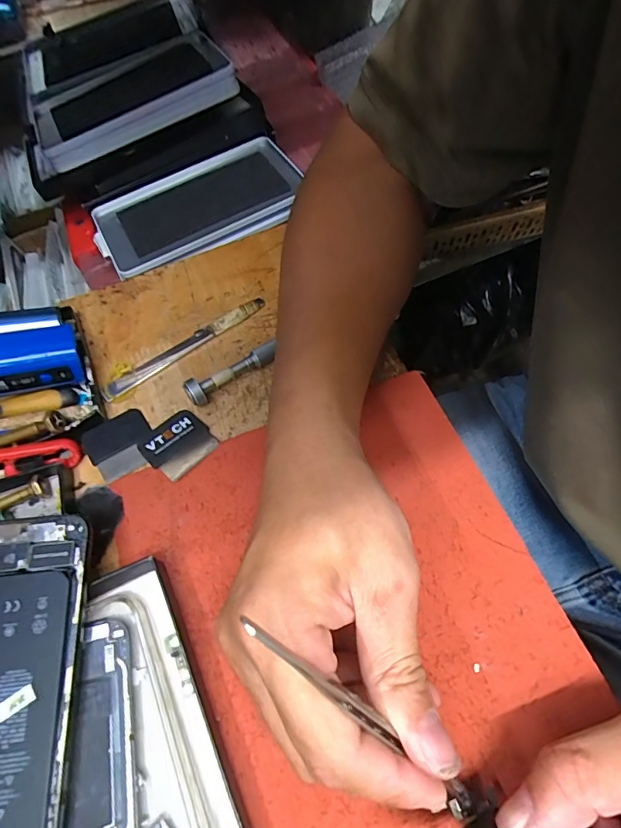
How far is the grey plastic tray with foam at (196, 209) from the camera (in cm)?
41.7
